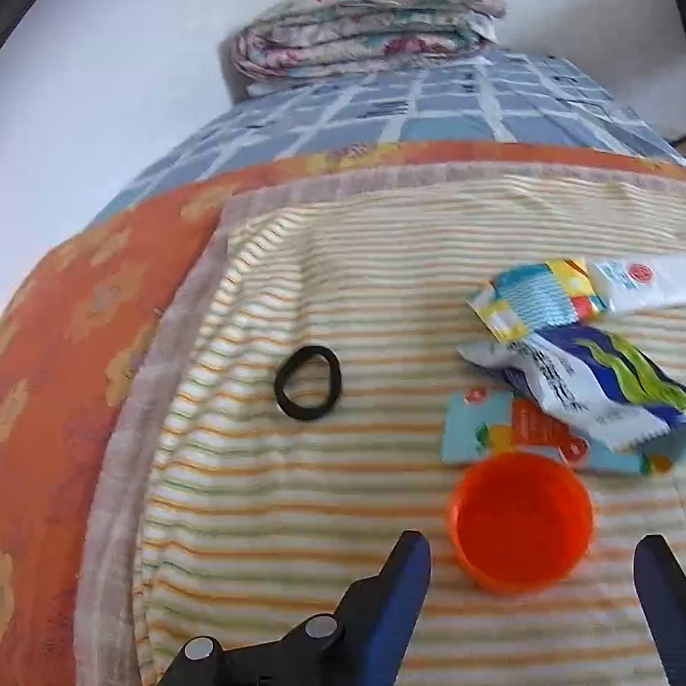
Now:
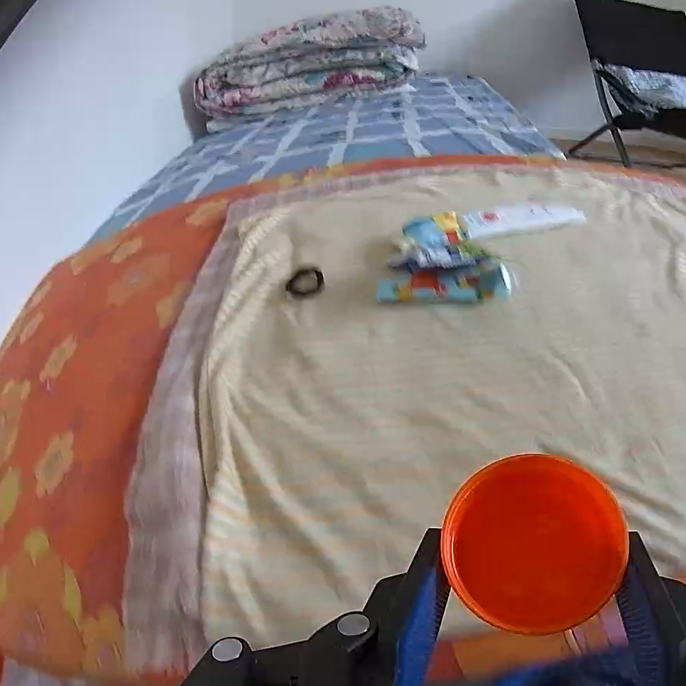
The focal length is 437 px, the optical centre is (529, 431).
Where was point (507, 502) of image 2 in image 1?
moved
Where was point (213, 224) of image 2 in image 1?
[206, 225]
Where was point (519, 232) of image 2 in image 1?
out of view
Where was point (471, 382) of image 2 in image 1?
[630, 680]
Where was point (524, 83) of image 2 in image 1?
[611, 70]
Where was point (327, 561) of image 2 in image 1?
out of view
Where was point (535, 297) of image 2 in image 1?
out of view
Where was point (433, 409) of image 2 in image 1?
out of view
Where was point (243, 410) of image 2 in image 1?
hidden
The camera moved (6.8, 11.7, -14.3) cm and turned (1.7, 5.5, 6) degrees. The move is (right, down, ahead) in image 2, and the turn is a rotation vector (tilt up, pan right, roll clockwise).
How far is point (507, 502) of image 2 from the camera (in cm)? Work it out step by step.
Match in image 1: it moved, so can't triangulate
Depth by eye ≈ 11.4 cm
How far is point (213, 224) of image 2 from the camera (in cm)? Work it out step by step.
Match in image 1: (206, 225)
Lens distortion: too large to triangulate
Depth by eye ≈ 40.2 cm
